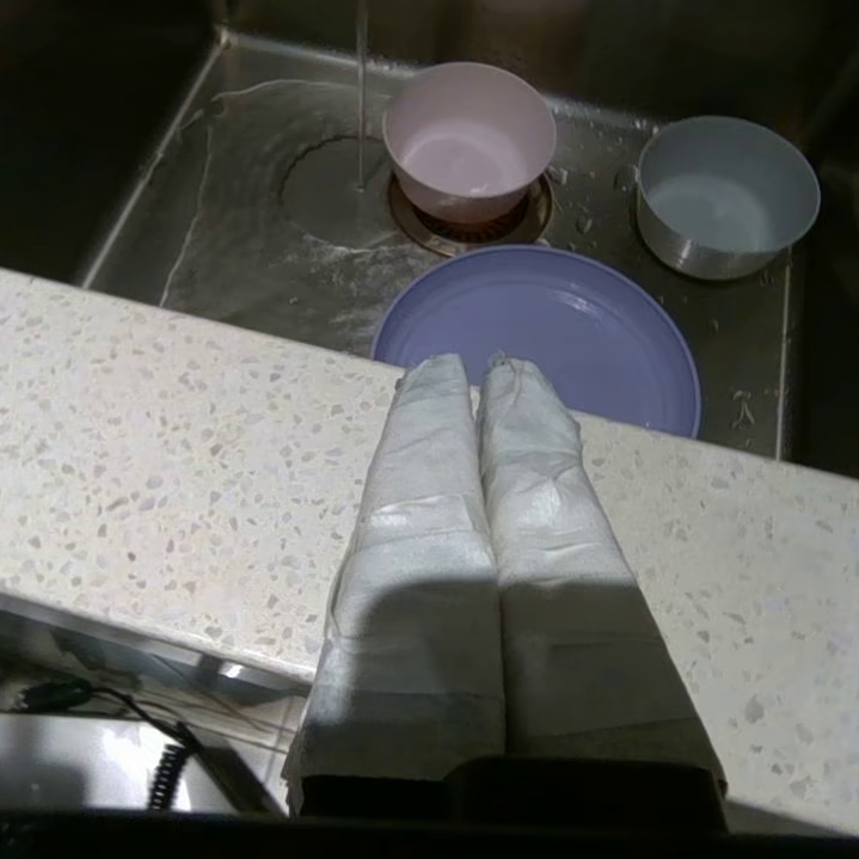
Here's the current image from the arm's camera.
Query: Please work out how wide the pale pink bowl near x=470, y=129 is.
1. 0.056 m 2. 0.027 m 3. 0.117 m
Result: 3
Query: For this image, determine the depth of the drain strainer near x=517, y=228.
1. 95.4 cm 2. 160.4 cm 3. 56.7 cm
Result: 3
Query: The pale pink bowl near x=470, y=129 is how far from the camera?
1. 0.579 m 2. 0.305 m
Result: 1
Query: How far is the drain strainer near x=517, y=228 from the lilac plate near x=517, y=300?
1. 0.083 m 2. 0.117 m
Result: 1
